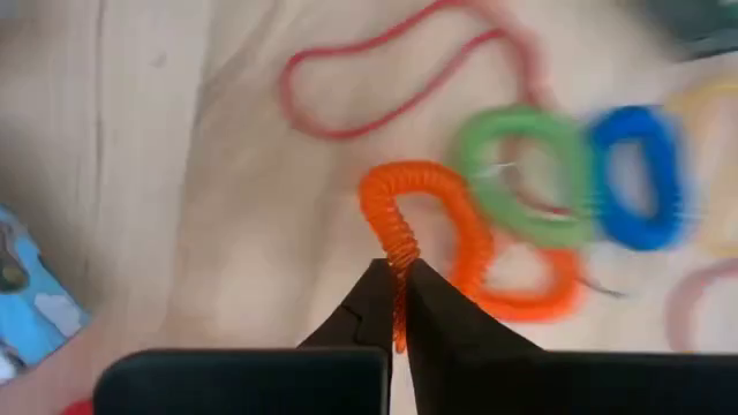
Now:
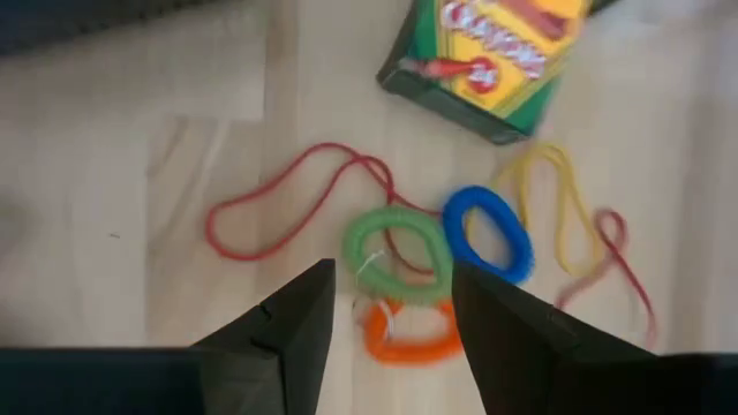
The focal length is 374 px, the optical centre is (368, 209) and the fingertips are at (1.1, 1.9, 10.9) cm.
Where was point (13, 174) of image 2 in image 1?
out of view
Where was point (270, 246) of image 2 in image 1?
[362, 125]
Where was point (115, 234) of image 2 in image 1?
[161, 62]
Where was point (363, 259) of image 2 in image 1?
[480, 169]
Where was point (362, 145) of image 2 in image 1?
[508, 13]
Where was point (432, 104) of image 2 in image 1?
out of view
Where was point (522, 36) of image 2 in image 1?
out of view
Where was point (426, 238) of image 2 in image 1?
[561, 162]
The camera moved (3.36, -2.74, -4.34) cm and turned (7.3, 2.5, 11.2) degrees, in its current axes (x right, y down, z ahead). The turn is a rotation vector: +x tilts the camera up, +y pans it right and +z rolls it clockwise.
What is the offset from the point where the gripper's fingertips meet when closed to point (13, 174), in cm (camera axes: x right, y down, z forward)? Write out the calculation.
Match in image 1: out of view, so can't triangulate
Estimated depth ~ 14.6 cm
Right of the camera ~ -14.1 cm
Down from the camera ~ -1.4 cm
Offset = (right, down, depth) - fingertips = (-14.1, -1.4, 14.6) - (1.1, 1.9, 10.9) = (-15.2, -3.3, 3.7) cm
If I closed now, would that point be between the fingertips? no
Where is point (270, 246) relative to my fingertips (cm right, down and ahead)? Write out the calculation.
Match in image 1: (362, 125)
Lens distortion: small
Corrected for the turn = (362, 125) rotated by (-7.3, -2.5, -11.2) degrees = (335, 178)
Disparity in y = 178 - 246 = -68 px
Pixels from centre = 178 - 209 = -31 px
Depth = (focal length * move down - pixels from centre * move ahead) / disparity = (374 * (-2.74) - (-31) * (-4.34)) / (-68) = (-1024.76 - 134.54) / (-68) = -1159.3 / (-68) = 17.0 cm
Right of the camera = (x - centre x) * depth / focal length = (270 - 368) * 17.0 / 374 = -4.5 cm
Down from the camera = (y - centre y) * depth / focal length = (246 - 209) * 17.0 / 374 = 1.7 cm
Offset = (right, down, depth) - fingertips = (-4.5, 1.7, 17.0) - (1.1, 1.9, 10.9) = (-5.6, -0.2, 6.1) cm
If I closed now, would that point be between the fingertips? no
